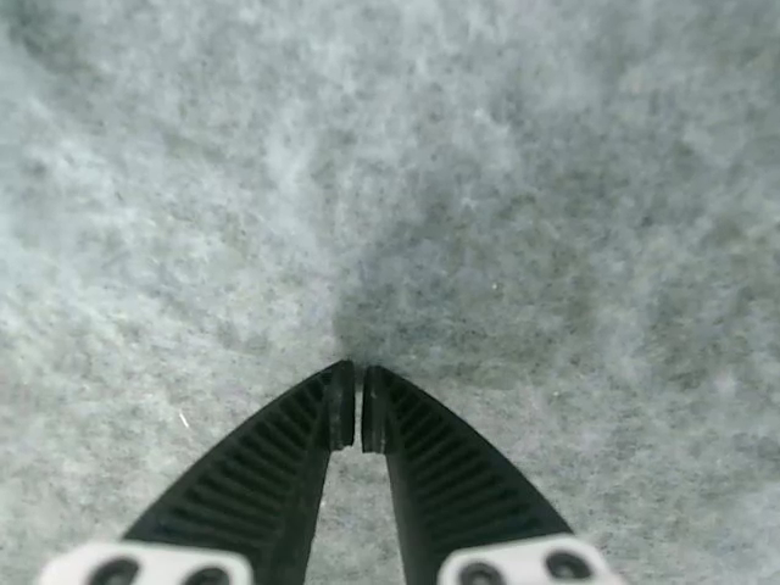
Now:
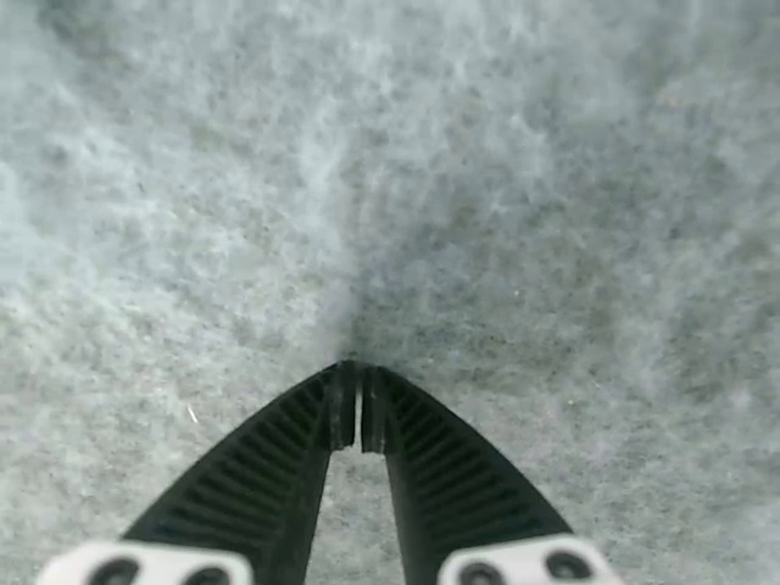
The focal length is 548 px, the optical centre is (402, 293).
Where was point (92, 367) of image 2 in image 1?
[83, 376]
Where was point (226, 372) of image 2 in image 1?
[213, 376]
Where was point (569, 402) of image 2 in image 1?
[555, 394]
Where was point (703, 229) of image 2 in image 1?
[675, 215]
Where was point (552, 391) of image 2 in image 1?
[537, 384]
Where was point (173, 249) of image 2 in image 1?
[154, 256]
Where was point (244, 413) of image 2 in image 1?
[235, 416]
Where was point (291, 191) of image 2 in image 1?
[265, 194]
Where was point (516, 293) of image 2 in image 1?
[493, 286]
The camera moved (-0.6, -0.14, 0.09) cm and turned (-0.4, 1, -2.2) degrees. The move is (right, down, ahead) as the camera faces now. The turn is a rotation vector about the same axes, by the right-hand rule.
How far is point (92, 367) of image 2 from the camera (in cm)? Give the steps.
Match in image 1: (83, 376)
Lens distortion: small
Corrected for the turn = (83, 376) rotated by (0.4, -1, 2.2) degrees = (67, 360)
Parallax in x = 67 - 92 = -25 px
Pixels from centre = 67 - 402 = -335 px
Depth = (focal length × move right - pixels from centre × move ahead) / parallax = (548 × (-0.6) - (-335) × 0.09) / (-25) = (-328.8 - (-30.15)) / (-25) = -298.65 / (-25) = 11.9 cm
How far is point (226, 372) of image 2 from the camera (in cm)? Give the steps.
Match in image 1: (213, 376)
Lens distortion: small
Corrected for the turn = (213, 376) rotated by (0.4, -1, 2.2) degrees = (199, 365)
Parallax in x = 199 - 226 = -27 px
Pixels from centre = 199 - 402 = -203 px
Depth = (focal length × move right - pixels from centre × move ahead) / parallax = (548 × (-0.6) - (-203) × 0.09) / (-27) = (-328.8 - (-18.27)) / (-27) = -310.53 / (-27) = 11.5 cm
